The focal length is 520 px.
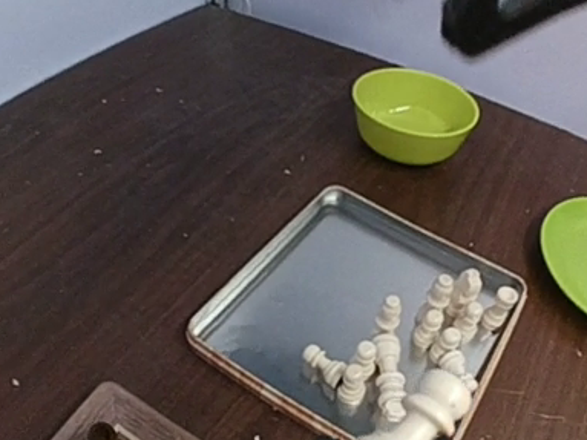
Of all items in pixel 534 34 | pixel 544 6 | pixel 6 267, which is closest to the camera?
pixel 544 6

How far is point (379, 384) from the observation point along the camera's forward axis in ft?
0.911

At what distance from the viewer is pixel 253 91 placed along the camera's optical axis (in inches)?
20.60

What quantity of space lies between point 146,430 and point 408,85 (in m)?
0.379

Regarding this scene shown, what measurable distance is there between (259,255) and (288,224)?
35 millimetres

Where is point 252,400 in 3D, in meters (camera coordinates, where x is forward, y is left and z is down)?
(0.284, 0.026, 0.103)

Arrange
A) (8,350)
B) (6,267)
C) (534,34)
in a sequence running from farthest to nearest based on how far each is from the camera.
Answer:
(534,34)
(6,267)
(8,350)

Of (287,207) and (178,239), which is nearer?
(178,239)

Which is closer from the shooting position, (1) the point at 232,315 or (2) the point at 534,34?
(1) the point at 232,315

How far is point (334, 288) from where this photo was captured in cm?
34.4

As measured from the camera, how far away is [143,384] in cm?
28.7

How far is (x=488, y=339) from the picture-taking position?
31.2 cm

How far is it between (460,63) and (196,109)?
33.9 centimetres

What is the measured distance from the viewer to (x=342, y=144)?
0.465 metres

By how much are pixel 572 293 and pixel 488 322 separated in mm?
72

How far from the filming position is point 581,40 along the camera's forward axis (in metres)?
0.501

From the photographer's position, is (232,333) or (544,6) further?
(232,333)

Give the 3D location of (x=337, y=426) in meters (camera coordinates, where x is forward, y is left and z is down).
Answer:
(0.265, -0.021, 0.112)

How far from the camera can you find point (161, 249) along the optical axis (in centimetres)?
36.3

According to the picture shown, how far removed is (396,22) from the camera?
2.061 feet

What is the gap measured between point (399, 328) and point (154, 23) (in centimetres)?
55.8

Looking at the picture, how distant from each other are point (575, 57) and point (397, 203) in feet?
1.038

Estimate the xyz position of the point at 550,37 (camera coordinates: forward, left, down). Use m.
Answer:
(0.522, -0.296, -0.214)
